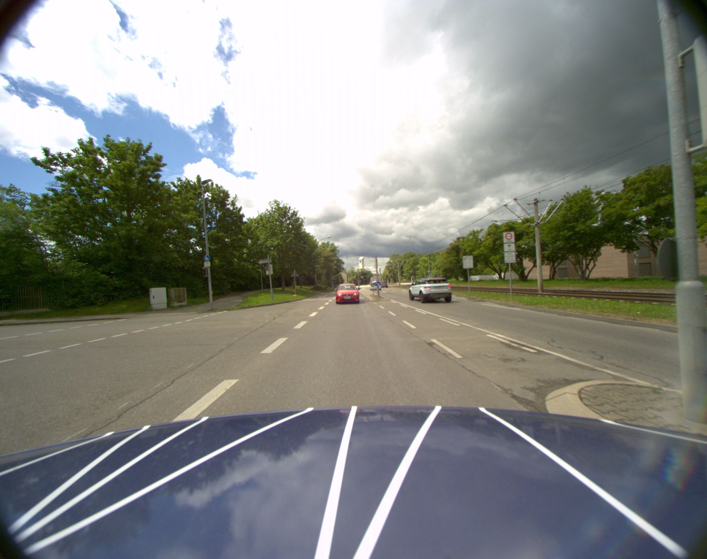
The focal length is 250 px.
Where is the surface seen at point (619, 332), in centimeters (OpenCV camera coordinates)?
(704, 134, 659)

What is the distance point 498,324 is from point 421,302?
8891 millimetres

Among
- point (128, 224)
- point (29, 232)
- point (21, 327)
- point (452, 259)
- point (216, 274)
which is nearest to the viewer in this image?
point (21, 327)

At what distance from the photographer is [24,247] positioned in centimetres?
1512

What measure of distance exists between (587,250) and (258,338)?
28003 millimetres

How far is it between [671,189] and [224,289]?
39101mm

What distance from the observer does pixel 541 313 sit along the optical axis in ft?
33.1

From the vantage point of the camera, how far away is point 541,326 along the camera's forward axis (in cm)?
797

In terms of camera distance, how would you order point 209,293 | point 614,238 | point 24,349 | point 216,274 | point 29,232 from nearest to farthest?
point 24,349
point 29,232
point 614,238
point 209,293
point 216,274

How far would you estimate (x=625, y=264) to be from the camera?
33952 mm

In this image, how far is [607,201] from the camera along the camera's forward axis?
19.2 m

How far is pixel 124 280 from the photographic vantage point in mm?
17943

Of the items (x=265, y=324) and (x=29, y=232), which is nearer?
(x=265, y=324)

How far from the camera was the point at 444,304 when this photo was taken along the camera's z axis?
15.8 metres

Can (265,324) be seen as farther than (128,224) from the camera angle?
No

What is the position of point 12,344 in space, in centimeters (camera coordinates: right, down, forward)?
(-1122, 203, 814)

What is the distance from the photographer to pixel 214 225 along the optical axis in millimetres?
30968

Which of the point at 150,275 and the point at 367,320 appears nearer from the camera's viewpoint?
the point at 367,320

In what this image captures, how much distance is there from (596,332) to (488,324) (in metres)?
2.70

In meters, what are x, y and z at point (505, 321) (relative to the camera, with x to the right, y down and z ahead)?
(5.40, 1.42, 8.88)

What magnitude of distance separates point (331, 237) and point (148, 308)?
31453mm

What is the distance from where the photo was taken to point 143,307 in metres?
16.9

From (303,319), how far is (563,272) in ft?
177
